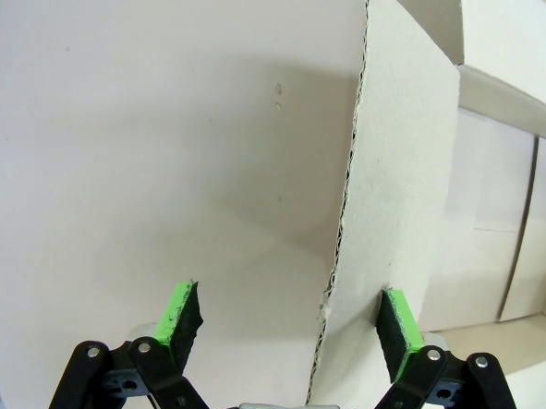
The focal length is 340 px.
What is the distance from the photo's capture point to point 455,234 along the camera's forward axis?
31.3 centimetres

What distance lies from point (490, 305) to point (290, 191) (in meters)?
0.292

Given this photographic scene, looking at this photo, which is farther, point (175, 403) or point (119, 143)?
point (119, 143)

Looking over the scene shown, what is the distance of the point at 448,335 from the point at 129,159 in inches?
14.71

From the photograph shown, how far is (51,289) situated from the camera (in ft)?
0.867

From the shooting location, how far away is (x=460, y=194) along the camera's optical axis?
1.006ft

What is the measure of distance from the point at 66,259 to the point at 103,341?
88 millimetres

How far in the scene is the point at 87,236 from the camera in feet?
0.864

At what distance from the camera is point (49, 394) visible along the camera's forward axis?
0.914ft

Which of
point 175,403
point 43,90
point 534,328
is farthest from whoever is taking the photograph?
point 534,328

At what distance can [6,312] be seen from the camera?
10.17 inches

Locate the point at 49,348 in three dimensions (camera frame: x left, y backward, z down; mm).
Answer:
(233, -272, 149)

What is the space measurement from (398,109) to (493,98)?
0.172m

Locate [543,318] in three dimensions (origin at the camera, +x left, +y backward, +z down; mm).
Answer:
(-393, -351, 162)

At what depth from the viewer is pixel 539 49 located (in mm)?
184

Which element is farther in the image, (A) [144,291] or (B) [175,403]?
(A) [144,291]

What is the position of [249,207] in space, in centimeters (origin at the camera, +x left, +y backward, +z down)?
(1.9, -28.1, 0.2)

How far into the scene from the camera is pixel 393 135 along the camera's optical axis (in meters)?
0.128

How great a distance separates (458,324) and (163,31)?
43.1 cm

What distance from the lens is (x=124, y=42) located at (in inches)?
9.56

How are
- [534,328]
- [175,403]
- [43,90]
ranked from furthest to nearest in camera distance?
[534,328] > [43,90] > [175,403]

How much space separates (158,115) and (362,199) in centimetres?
19.9
